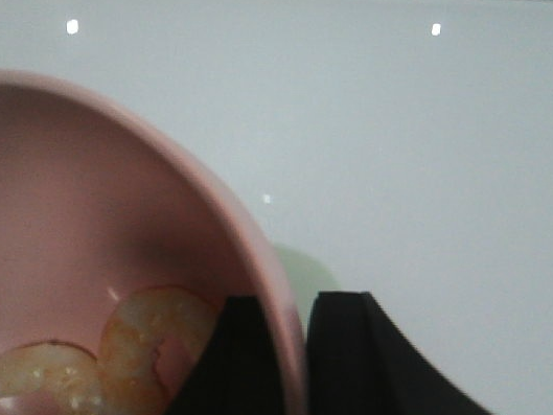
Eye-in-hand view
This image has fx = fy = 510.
The z-distance from the camera to the surface at (7, 162) is 14 centimeters.
The camera is separated from the surface at (79, 318) by 16 centimeters.
Straight-line distance, the surface at (79, 318) to the surface at (425, 266): 24 centimeters.
The surface at (223, 313) has a depth from the camera of 10 centimeters.
Seen from the camera, the surface at (252, 412) lies at a depth of 8 centimeters.
Of the surface at (425, 266) and the surface at (318, 304), the one with the larger depth is the surface at (425, 266).
